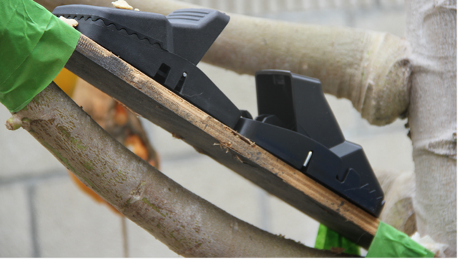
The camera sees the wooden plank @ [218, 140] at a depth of 0.35 m.
